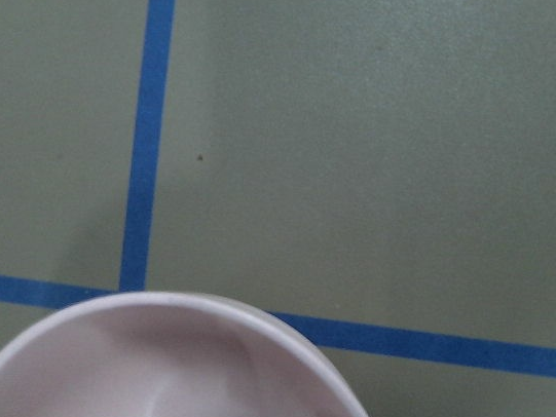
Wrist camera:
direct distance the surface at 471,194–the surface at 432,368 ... 0.062 metres
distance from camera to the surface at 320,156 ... 0.168 metres
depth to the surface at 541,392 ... 0.160 metres
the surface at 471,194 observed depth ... 0.161 metres
